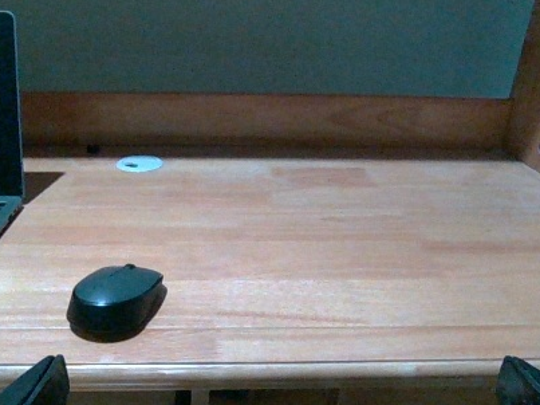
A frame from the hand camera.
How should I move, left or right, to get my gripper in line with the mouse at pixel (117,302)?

left

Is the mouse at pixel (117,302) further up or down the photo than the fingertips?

up

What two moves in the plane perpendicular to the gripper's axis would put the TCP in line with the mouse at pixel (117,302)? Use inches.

3.3 left, 5.7 down

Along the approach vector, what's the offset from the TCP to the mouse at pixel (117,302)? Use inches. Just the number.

8.9

